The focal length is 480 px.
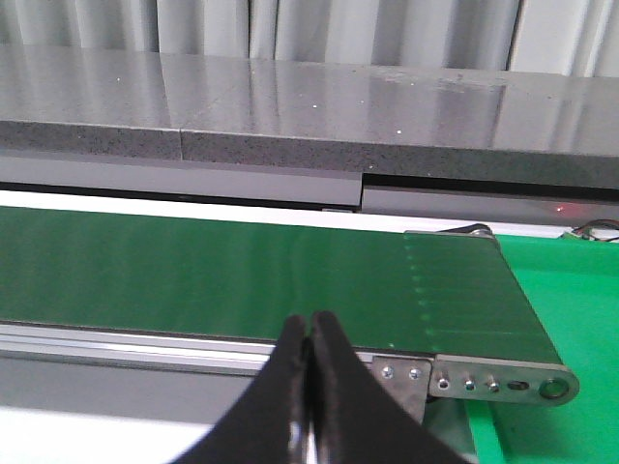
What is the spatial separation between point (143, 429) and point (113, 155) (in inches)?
14.52

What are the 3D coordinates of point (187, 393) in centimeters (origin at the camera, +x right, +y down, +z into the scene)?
(-8.3, 12.1, 33.4)

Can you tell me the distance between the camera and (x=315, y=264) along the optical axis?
1.169 feet

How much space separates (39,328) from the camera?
0.940 feet

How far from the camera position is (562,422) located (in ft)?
1.04

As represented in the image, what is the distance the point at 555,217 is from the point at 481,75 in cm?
51.8

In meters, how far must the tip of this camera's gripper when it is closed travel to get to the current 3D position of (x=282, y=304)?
0.20

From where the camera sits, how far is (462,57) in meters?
1.11

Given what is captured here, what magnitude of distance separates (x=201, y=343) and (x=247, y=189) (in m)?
0.34

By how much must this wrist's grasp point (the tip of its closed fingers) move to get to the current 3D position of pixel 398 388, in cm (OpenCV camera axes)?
(5.1, 6.6, 16.3)

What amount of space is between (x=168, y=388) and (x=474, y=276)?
233mm

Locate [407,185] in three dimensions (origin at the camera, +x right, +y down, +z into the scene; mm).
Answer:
(126, -45, 594)

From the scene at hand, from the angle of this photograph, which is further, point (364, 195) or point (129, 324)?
point (364, 195)

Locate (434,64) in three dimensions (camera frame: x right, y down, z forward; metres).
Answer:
(0.292, -0.356, 1.089)

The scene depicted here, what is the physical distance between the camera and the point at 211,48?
1118 mm

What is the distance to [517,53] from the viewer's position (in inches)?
42.12

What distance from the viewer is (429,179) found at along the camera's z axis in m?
0.59

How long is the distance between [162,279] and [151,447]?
10.5cm

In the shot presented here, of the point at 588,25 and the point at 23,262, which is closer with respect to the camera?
the point at 23,262

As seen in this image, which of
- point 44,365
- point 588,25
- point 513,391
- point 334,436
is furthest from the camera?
point 588,25

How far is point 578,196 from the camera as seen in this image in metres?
0.58

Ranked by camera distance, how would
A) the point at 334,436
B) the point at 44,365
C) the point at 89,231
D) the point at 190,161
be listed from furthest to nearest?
the point at 190,161, the point at 89,231, the point at 44,365, the point at 334,436

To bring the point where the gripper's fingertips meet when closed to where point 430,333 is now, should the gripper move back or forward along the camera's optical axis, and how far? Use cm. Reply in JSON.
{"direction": "forward", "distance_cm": 17.4}

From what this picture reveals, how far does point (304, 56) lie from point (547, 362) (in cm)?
98.5

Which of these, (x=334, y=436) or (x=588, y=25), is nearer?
(x=334, y=436)

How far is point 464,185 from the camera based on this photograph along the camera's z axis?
0.59m

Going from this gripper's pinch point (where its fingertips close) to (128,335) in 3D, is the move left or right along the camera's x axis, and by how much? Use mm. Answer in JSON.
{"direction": "left", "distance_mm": 108}
